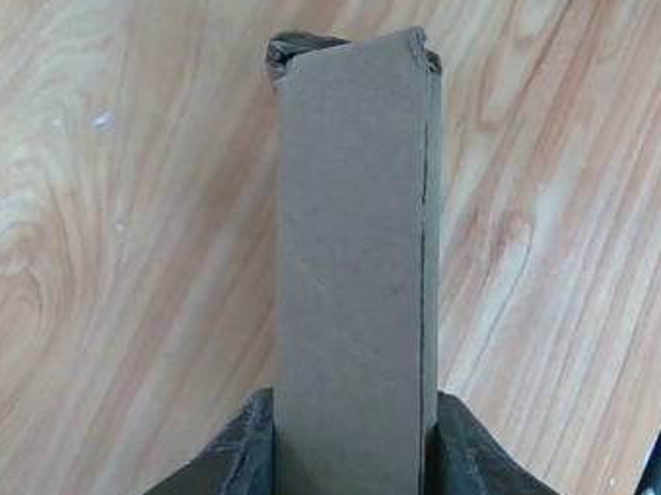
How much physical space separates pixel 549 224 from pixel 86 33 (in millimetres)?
124

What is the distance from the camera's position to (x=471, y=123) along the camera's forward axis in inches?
8.49

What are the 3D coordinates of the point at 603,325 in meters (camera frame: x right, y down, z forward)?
(0.070, 0.020, 0.212)

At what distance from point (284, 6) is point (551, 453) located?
13.1cm

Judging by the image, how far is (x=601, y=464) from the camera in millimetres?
208

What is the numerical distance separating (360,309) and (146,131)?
107mm

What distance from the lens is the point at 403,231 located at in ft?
0.40

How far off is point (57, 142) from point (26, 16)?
3.2 cm

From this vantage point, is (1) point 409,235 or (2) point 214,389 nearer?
(1) point 409,235

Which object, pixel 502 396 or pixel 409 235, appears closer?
pixel 409 235

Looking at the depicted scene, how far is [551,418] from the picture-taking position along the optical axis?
208mm

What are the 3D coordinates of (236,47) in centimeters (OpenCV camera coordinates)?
(-2.3, -4.9, 21.4)

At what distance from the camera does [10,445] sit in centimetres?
19.8

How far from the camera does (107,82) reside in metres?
0.21

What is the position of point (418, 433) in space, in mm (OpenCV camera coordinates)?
(12, 26, 115)

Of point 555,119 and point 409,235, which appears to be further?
point 555,119

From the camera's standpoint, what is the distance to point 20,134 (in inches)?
8.16

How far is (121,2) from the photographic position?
0.21 metres

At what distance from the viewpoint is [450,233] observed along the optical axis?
21.2cm

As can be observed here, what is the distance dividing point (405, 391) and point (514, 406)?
10.0cm

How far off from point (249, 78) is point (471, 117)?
57 millimetres
